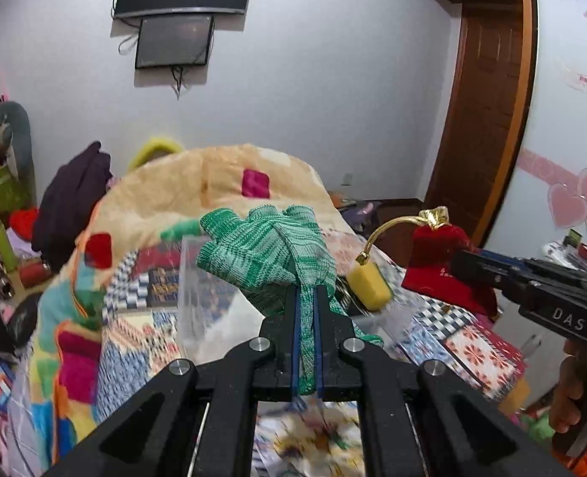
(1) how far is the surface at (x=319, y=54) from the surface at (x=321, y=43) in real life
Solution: 8 cm.
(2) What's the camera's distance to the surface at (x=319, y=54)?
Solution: 130 cm.
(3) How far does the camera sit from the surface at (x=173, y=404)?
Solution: 5 cm.
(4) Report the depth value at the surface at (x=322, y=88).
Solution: 144 cm.
